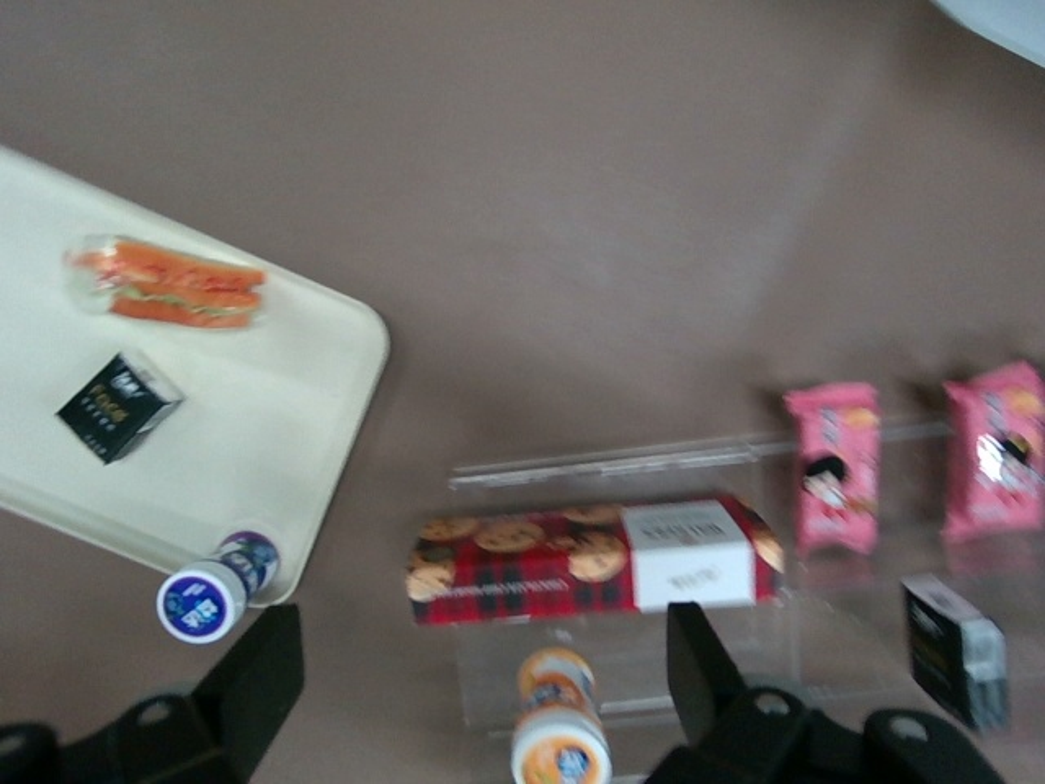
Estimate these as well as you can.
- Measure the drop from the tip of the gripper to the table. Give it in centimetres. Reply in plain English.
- The drop is 34.3 cm.
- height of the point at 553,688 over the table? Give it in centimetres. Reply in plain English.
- It's 13.0 cm up.
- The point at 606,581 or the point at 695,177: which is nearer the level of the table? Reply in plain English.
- It's the point at 695,177.
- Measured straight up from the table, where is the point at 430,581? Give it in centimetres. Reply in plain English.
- It's 11.2 cm up.
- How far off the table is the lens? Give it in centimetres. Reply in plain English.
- The camera is at 48.9 cm.
